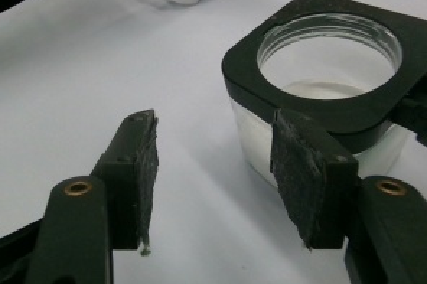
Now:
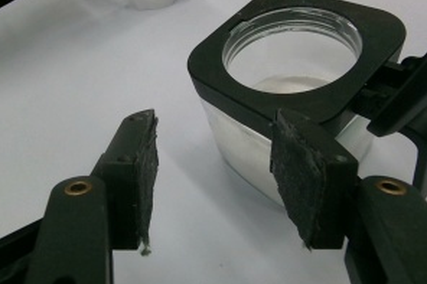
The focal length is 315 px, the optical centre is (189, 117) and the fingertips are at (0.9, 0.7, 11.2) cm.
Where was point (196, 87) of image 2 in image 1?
[229, 88]
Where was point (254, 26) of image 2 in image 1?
[288, 31]
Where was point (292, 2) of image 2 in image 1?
[327, 7]
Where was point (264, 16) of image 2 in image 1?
[299, 21]
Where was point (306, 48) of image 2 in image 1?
[339, 54]
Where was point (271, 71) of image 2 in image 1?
[300, 75]
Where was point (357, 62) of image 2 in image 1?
[397, 71]
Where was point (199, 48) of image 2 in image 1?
[234, 50]
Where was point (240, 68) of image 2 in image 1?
[272, 71]
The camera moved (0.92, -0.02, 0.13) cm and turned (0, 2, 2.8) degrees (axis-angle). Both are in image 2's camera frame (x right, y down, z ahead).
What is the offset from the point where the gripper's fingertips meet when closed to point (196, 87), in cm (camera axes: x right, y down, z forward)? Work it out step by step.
Same point in image 1: (229, 88)
Lens distortion: small
Without the rotation = (229, 88) rotated by (0, -2, -2.8) degrees = (216, 86)
Disparity in x = 216 − 196 = 20 px
Pixels from centre = 216 − 189 = 27 px
Depth = (focal length × move right − pixels from centre × move ahead) / disparity = (315 × 0.92 − 27 × 0.13) / 20 = (289.8 − 3.51) / 20 = 286.29 / 20 = 14.3 cm
Right of the camera = (x − centre x) × depth / focal length = (196 − 189) × 14.3 / 315 = 0.3 cm
Down from the camera = (y − centre y) × depth / focal length = (87 − 117) × 14.3 / 315 = -1.4 cm
Offset = (right, down, depth) − fingertips = (0.3, -1.4, 14.3) − (0.9, 0.7, 11.2) = (-0.6, -2.1, 3.1) cm
Between the fingers? no
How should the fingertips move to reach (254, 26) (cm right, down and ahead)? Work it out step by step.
Same point in image 1: (288, 31)
Lens distortion: small
Without the rotation = (288, 31) rotated by (0, -2, -2.8) degrees = (272, 27)
Disparity in x = 272 − 254 = 18 px
Pixels from centre = 272 − 189 = 83 px
Depth = (focal length × move right − pixels from centre × move ahead) / disparity = (315 × 0.92 − 83 × 0.13) / 18 = (289.8 − 10.79) / 18 = 279.01 / 18 = 15.5 cm
Right of the camera = (x − centre x) × depth / focal length = (254 − 189) × 15.5 / 315 = 3.2 cm
Down from the camera = (y − centre y) × depth / focal length = (26 − 117) × 15.5 / 315 = -4.5 cm
Offset = (right, down, depth) − fingertips = (3.2, -4.5, 15.5) − (0.9, 0.7, 11.2) = (2.3, -5.2, 4.3) cm
Between the fingers? no
